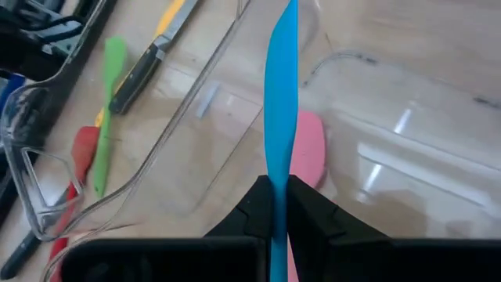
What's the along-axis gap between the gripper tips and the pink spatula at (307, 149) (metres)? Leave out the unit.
0.067
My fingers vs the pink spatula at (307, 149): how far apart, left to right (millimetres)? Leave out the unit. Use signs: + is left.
-27
